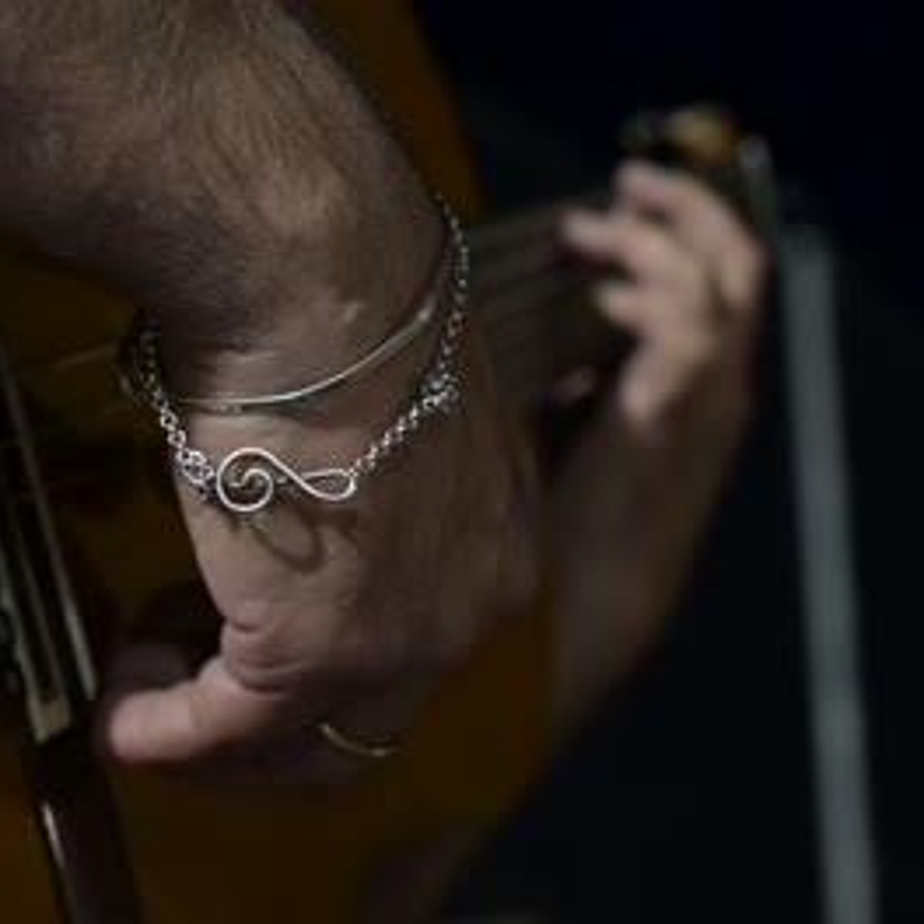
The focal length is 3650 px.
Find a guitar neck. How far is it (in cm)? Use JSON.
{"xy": [540, 306], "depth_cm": 113.1}
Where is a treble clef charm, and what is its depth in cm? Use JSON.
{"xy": [267, 481], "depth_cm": 76.8}
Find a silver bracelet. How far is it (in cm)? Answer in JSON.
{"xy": [271, 470], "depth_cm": 76.8}
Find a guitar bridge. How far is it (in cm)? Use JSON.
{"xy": [1, 537], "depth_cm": 83.5}
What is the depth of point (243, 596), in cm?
78.7
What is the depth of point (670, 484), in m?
1.17
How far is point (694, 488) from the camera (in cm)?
117.9
